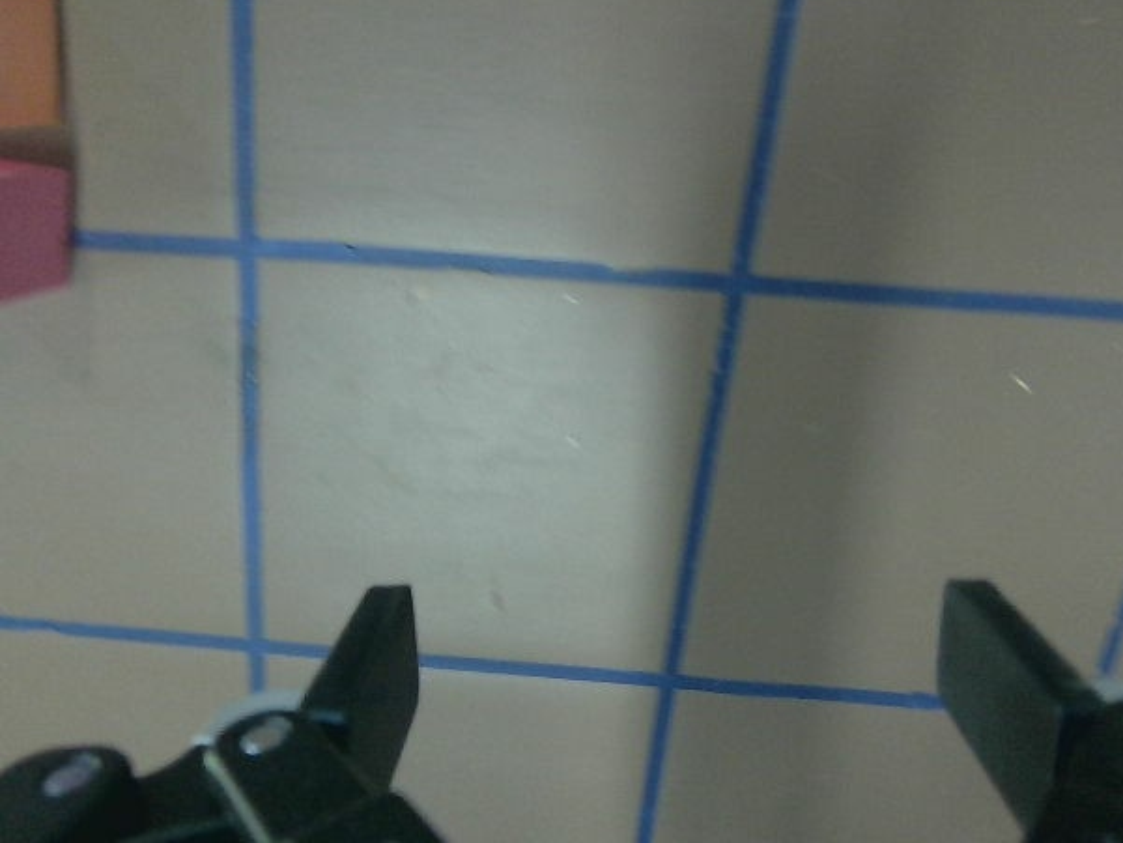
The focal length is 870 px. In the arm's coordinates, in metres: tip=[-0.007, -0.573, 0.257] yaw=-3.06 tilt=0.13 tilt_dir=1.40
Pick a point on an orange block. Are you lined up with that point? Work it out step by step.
Orange block: at (30, 96)
Going straight down, the gripper lands at: (667, 296)
Error right in the picture ≈ -0.276 m
Error up in the picture ≈ 0.093 m
Picture right, in the arm's axes = (cos(yaw), sin(yaw)) = (cos(-3.06), sin(-3.06)) = (-0.997, -0.082)
Picture up, in the arm's axes = (-sin(yaw), cos(yaw)) = (0.082, -0.997)
Move = error right * picture right + error up * picture up = -0.276 * (-0.997, -0.082) + 0.093 * (0.082, -0.997) = (0.283, -0.070) m
New position = tip + move = (-0.007, -0.573) + (0.283, -0.070) = (0.276, -0.643) m
Distance to move = sqrt(0.283^2 + (-0.070)^2) = 0.292 m
Lined up (within 0.02 m)? 0.292 >= 0.02, so no
